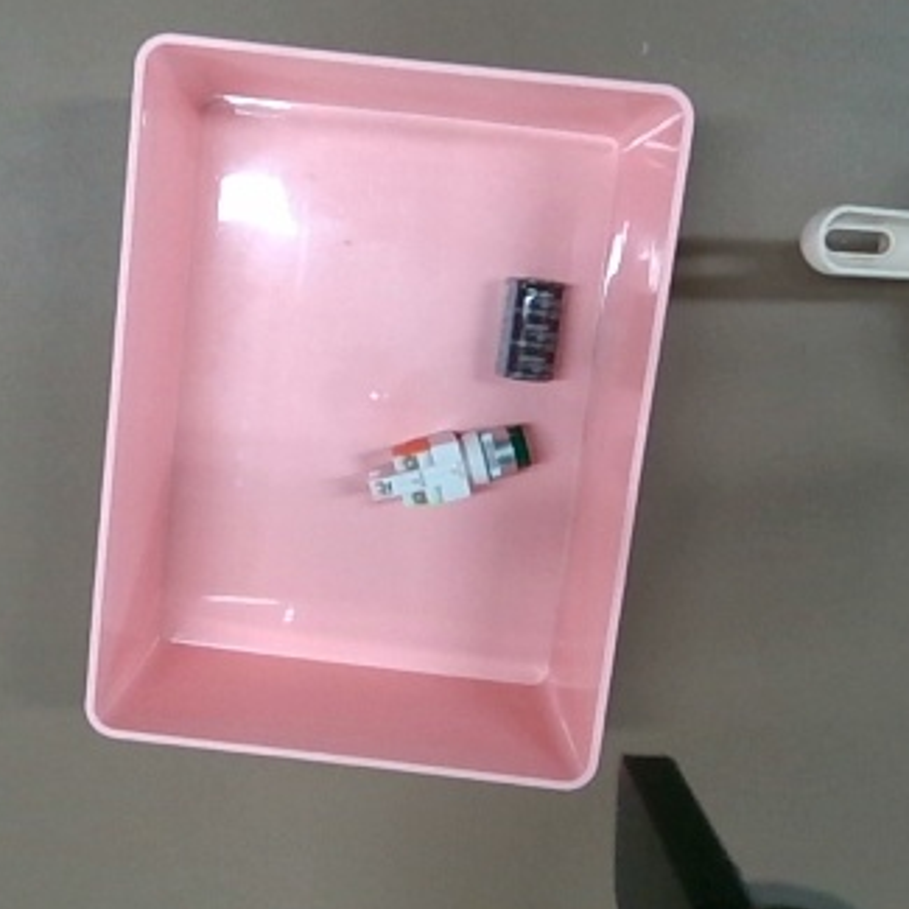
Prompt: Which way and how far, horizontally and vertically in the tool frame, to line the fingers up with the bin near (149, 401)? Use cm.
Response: left by 9.8 cm, up by 3.3 cm

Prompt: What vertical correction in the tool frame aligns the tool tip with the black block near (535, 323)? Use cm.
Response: up by 7.2 cm

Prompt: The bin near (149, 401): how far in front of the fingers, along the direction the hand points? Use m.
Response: 0.378 m

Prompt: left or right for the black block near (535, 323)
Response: right

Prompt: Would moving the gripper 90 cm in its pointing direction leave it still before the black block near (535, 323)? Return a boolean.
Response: false

